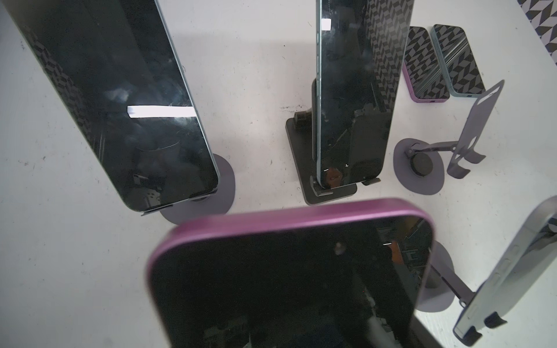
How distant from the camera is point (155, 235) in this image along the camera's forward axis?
0.676ft

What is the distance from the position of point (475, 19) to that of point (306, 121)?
0.495 metres

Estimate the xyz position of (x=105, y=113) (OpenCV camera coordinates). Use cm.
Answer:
(-13.1, -4.9, 13.2)

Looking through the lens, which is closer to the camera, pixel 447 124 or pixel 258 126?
pixel 258 126

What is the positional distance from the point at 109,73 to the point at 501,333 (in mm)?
462

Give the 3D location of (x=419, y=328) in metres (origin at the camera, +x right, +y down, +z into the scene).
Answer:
(0.043, 0.046, 0.070)

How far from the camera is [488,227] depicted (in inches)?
11.12

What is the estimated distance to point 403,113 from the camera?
317 millimetres

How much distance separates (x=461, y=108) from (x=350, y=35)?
1.063ft

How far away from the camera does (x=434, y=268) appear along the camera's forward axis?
22.5 centimetres

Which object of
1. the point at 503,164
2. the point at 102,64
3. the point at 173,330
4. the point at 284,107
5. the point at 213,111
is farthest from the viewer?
the point at 503,164

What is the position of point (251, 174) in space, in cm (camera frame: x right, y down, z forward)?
(-5.8, -1.8, 24.3)

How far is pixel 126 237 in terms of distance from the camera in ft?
0.660

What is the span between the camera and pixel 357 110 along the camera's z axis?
0.555ft

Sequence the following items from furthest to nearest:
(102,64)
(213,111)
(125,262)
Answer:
(213,111), (125,262), (102,64)

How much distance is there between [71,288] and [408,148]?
1.365ft

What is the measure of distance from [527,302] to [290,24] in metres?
0.521

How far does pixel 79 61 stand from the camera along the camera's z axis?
0.122m

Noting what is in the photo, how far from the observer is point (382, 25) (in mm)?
143

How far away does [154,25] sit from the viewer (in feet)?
0.418

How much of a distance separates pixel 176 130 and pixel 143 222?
12.0 cm

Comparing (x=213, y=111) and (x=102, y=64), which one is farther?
(x=213, y=111)

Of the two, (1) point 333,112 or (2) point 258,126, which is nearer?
(1) point 333,112
